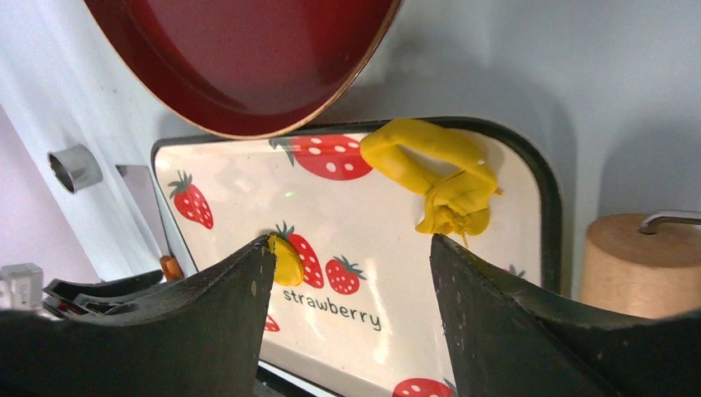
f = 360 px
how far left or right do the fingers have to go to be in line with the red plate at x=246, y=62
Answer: Left 3 inches.
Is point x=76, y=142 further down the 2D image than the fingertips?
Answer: No.
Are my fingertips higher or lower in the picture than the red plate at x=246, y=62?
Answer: Lower.
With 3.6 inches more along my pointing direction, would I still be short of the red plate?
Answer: Yes.
